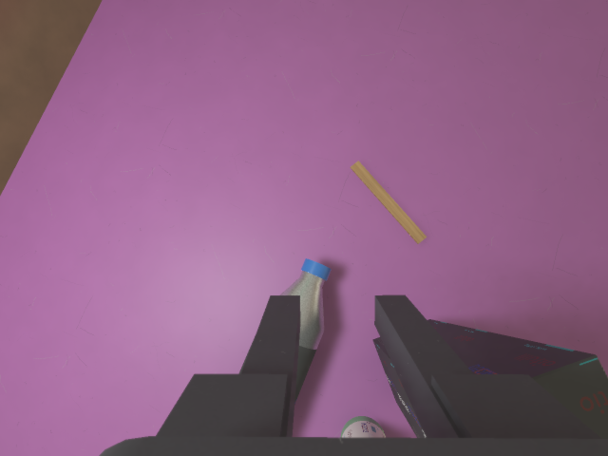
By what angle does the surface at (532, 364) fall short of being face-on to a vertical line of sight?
90°
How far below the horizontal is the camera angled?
77°
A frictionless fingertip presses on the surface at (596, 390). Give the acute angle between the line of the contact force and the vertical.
0°
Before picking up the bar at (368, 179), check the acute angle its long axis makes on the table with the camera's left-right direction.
52°
